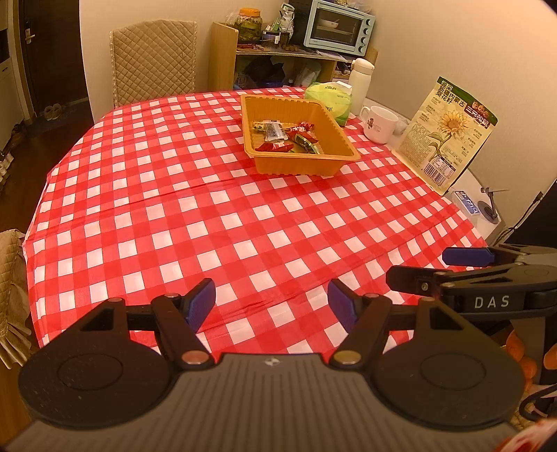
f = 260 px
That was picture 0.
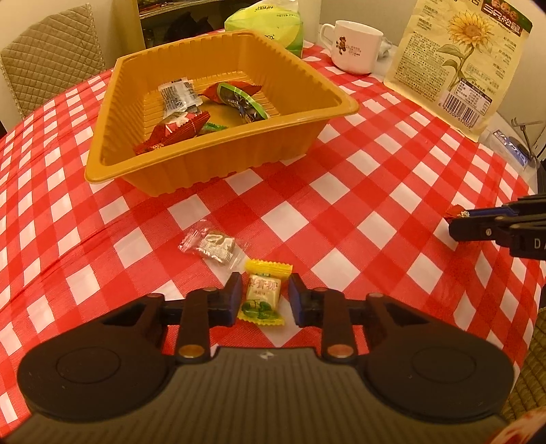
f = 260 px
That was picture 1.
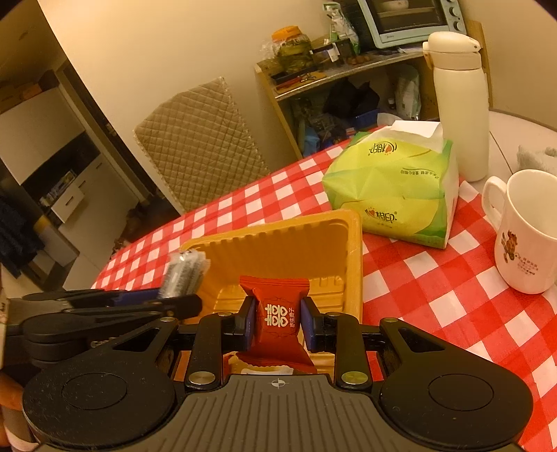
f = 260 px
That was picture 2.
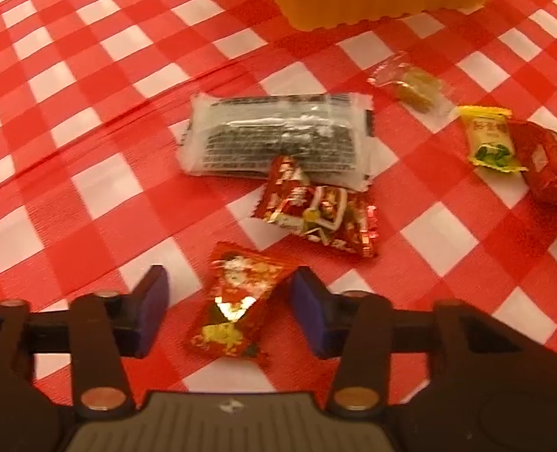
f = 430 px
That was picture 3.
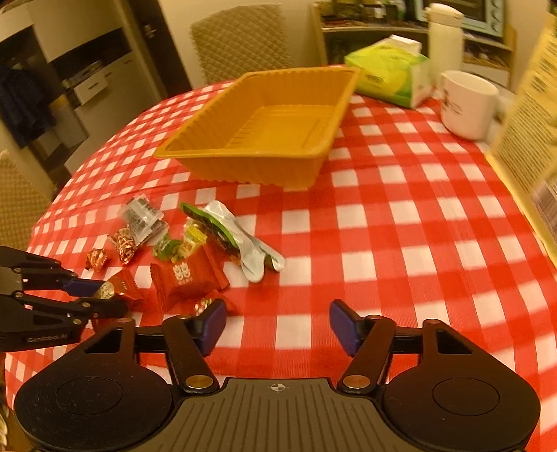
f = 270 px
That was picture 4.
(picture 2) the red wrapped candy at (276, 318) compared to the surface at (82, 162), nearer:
the red wrapped candy at (276, 318)
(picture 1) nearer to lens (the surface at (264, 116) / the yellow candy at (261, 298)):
the yellow candy at (261, 298)
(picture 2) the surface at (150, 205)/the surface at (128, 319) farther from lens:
the surface at (150, 205)
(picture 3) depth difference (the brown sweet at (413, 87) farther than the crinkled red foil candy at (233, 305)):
6.0 cm
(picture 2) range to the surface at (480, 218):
22.4 cm
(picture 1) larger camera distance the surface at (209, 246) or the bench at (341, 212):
the bench at (341, 212)
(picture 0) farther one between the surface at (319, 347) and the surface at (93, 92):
the surface at (93, 92)
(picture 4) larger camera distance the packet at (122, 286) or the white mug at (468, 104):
the white mug
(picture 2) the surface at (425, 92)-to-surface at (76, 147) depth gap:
134.6 cm
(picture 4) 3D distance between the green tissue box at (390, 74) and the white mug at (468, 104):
14.4 cm
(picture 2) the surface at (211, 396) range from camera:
5.0 cm
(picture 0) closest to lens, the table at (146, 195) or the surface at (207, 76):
the table at (146, 195)
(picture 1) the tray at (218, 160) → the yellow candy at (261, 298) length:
11.0 cm
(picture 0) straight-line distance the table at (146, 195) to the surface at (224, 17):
130.4 cm
